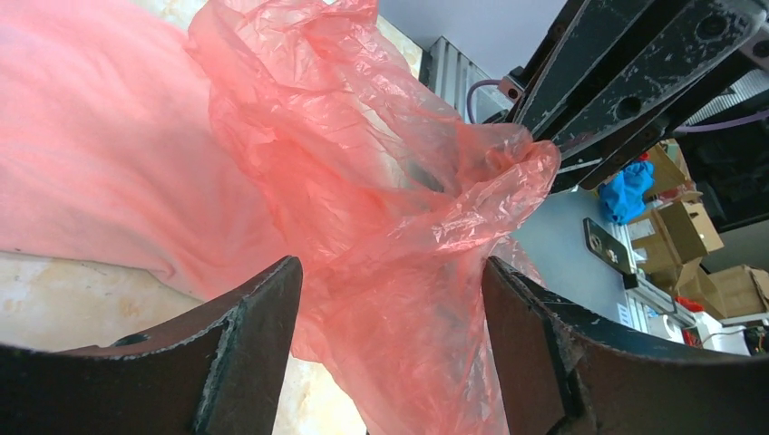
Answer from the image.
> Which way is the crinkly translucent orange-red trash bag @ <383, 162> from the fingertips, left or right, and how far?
0.3 centimetres to the left
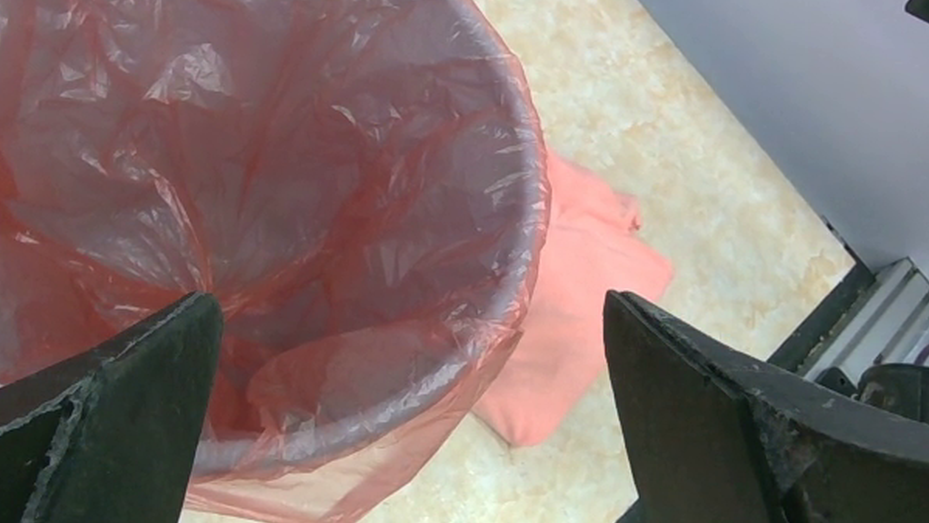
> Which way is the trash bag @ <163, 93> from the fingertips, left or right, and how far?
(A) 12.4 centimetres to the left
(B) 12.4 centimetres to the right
(A)
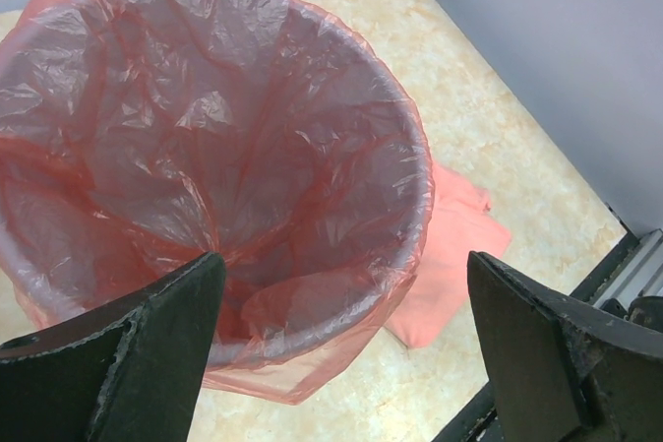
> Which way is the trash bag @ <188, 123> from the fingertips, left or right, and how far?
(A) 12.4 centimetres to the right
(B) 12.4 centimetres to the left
(B)
